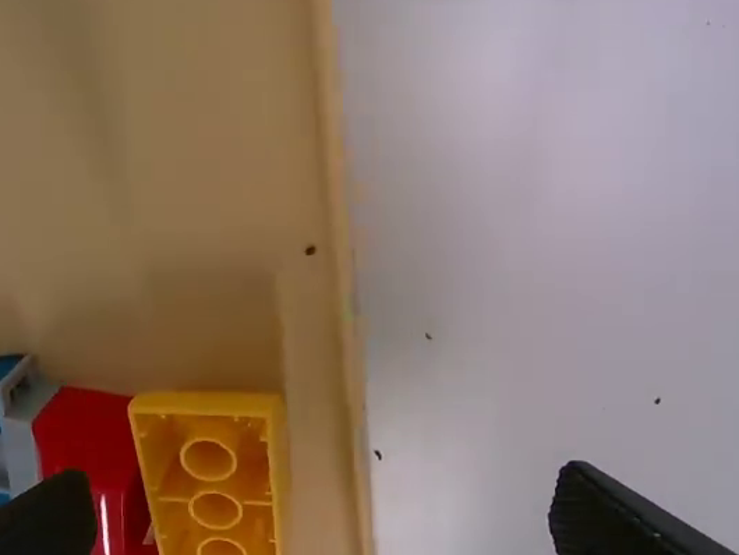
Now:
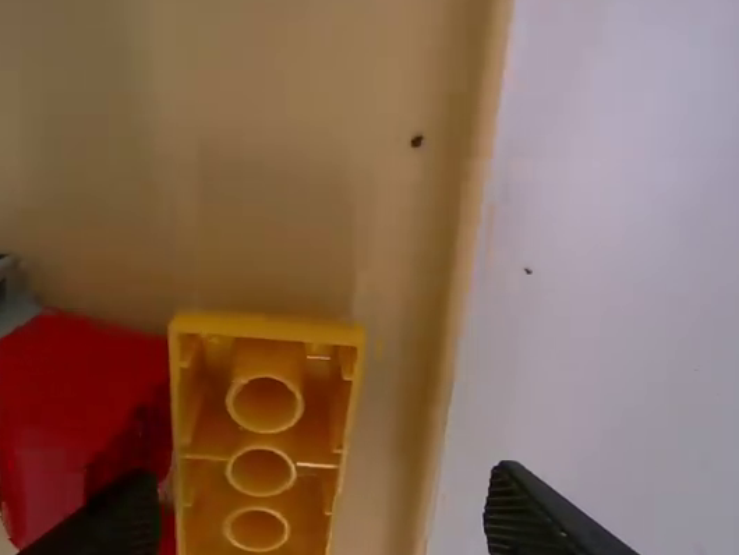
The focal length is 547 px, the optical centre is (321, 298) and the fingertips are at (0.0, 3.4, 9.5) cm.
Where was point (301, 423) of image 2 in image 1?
[237, 473]
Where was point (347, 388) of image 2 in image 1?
[265, 446]
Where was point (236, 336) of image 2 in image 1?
[177, 413]
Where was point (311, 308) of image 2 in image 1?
[251, 375]
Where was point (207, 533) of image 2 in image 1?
out of view
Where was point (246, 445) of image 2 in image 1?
[200, 490]
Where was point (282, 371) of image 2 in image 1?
[216, 435]
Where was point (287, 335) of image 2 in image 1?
[215, 410]
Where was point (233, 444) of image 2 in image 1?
[191, 489]
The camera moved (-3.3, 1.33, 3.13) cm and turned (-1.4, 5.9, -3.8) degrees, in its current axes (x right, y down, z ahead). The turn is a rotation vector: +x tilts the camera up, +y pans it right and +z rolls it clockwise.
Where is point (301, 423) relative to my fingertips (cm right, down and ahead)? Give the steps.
Match in image 1: (237, 473)
Lens distortion: small
Without the rotation = (237, 473) rotated by (1.4, -5.9, 3.8) degrees = (168, 454)
Parallax in x = 168 - 301 = -133 px
Pixels from centre = 168 - 321 = -153 px
Depth = (focal length * move right - pixels from centre * move ahead) / parallax = (547 * (-3.3) - (-153) * 3.13) / (-133) = (-1805.1 - (-478.89)) / (-133) = -1326.21 / (-133) = 10.0 cm
Right of the camera = (x - centre x) * depth / focal length = (301 - 321) * 10.0 / 547 = -0.4 cm
Down from the camera = (y - centre y) * depth / focal length = (423 - 298) * 10.0 / 547 = 2.3 cm
From the fingertips = (right, down, depth) - fingertips = (-0.4, 2.3, 10.0) - (0.0, 3.4, 9.5) = (-0.4, -1.1, 0.5) cm
Is that point where the fingertips would close? maybe
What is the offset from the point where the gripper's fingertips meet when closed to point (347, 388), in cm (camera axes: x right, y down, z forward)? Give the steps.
Match in image 1: (265, 446)
Lens distortion: small
Without the rotation = (265, 446) rotated by (1.4, -5.9, 3.8) degrees = (198, 428)
Parallax in x = 198 - 347 = -149 px
Pixels from centre = 198 - 321 = -123 px
Depth = (focal length * move right - pixels from centre * move ahead) / parallax = (547 * (-3.3) - (-123) * 3.13) / (-149) = (-1805.1 - (-384.99)) / (-149) = -1420.11 / (-149) = 9.5 cm
Right of the camera = (x - centre x) * depth / focal length = (347 - 321) * 9.5 / 547 = 0.5 cm
Down from the camera = (y - centre y) * depth / focal length = (388 - 298) * 9.5 / 547 = 1.6 cm
From the fingertips = (right, down, depth) - fingertips = (0.5, 1.6, 9.5) - (0.0, 3.4, 9.5) = (0.5, -1.8, 0.0) cm
Is that point where the fingertips would close? maybe
